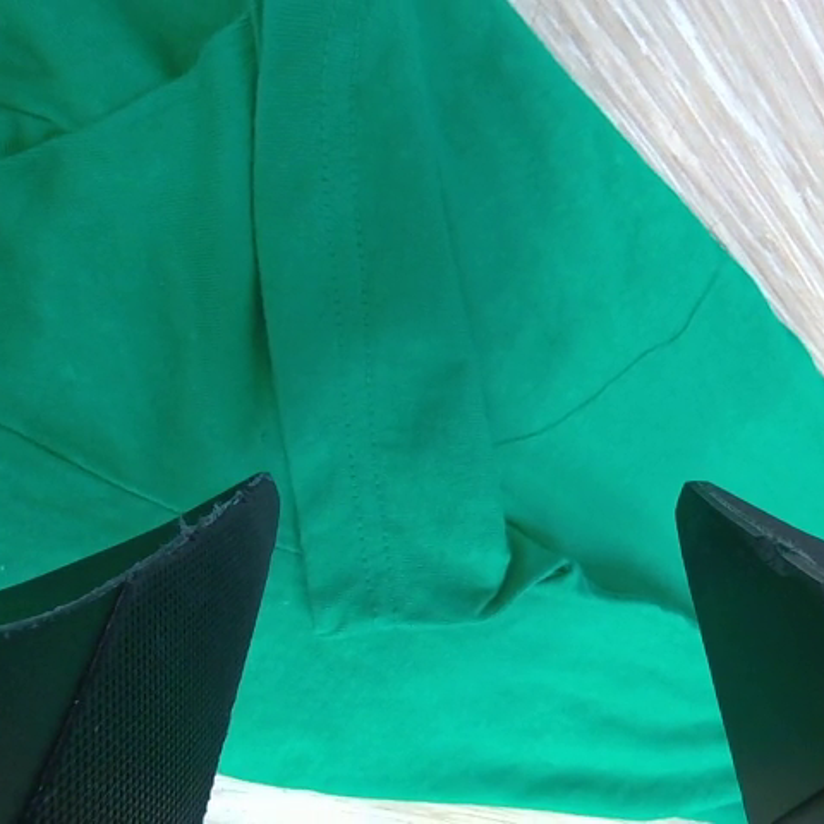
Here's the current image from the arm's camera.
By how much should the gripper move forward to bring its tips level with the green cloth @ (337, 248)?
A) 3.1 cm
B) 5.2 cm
B)

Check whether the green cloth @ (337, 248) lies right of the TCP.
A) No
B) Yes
A)

